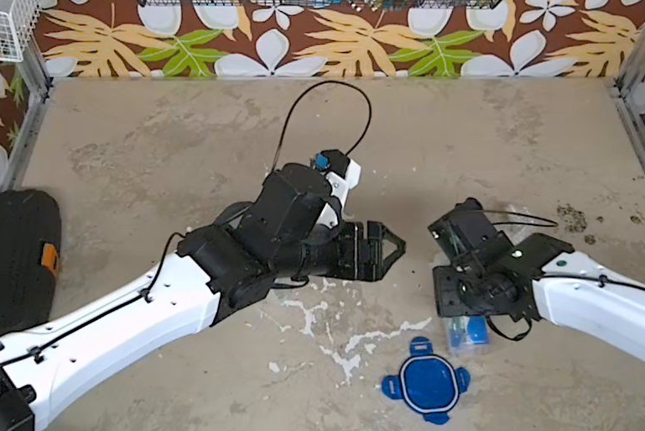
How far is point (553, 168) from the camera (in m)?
1.102
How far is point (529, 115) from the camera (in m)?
1.189
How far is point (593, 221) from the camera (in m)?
1.035
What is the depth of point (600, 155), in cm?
113.7
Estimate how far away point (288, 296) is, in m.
0.939
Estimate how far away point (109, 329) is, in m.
0.487
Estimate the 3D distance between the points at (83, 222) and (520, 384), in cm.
72.5
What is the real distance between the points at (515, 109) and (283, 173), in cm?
73.0
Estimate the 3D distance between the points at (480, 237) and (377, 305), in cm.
29.1
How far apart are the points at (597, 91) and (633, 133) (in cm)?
10.5
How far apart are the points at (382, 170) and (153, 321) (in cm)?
65.2
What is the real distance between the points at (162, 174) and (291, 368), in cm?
41.7
